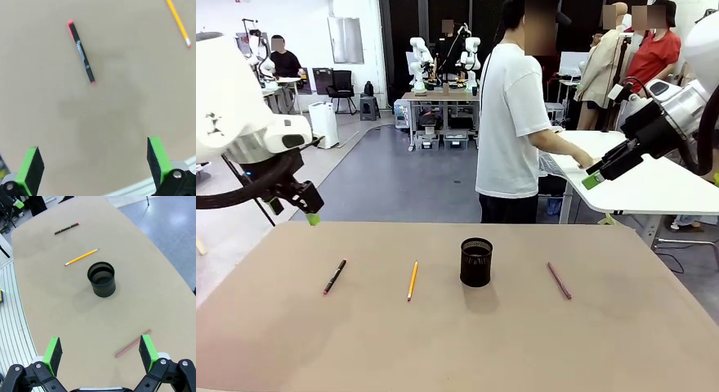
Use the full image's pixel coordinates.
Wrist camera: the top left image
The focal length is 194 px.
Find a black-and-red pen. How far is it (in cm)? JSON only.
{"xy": [80, 52], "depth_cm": 38.1}
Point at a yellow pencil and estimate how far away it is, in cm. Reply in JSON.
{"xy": [173, 8], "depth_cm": 35.7}
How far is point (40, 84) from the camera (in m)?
0.408
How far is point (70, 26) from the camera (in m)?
0.380
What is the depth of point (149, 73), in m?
0.382
